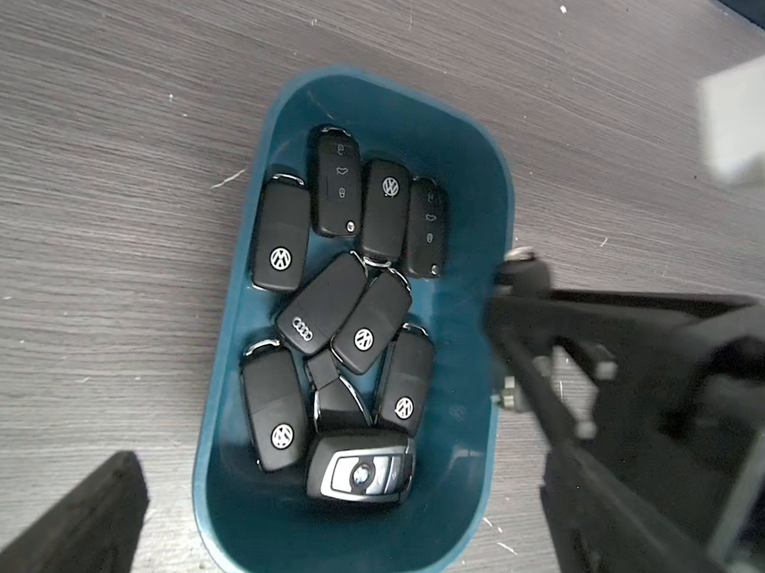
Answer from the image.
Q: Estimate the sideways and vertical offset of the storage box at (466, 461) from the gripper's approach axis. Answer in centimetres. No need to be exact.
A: You'd move 8cm right and 14cm down.
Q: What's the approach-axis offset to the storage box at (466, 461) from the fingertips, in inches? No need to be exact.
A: Roughly 4in.
